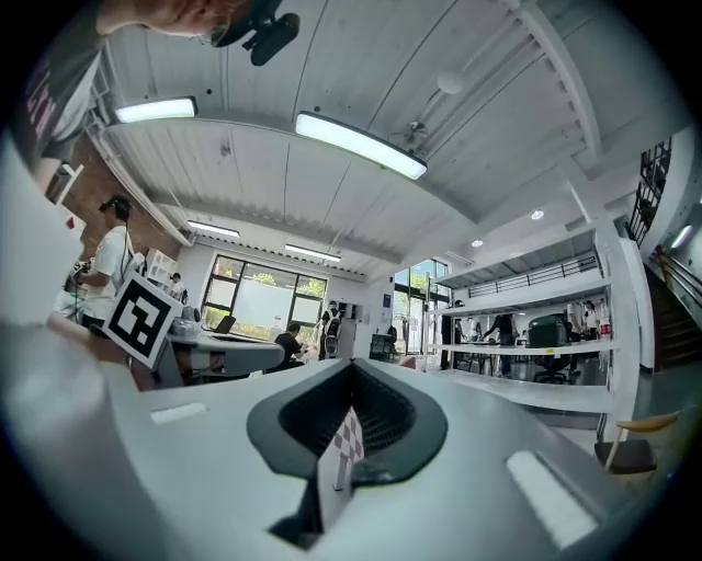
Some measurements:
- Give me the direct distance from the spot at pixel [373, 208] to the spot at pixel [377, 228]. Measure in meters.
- 0.520 m
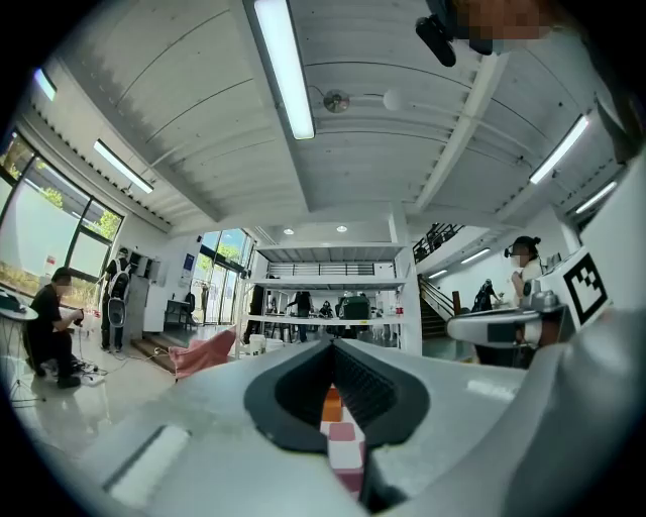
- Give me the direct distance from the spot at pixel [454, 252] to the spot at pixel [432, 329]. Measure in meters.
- 2.294 m
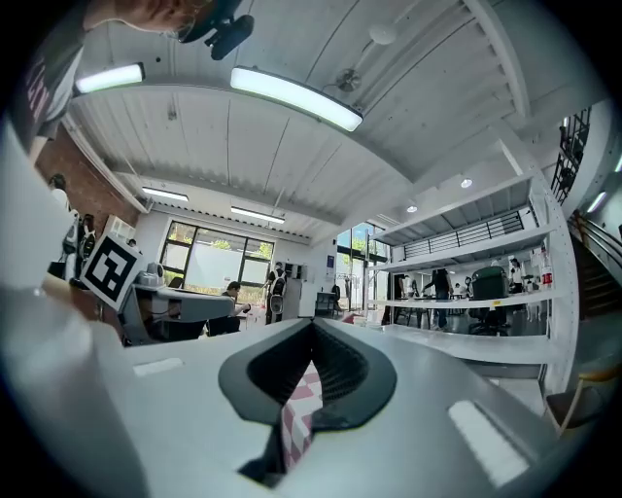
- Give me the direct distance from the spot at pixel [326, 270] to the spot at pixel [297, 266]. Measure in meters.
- 1.368 m
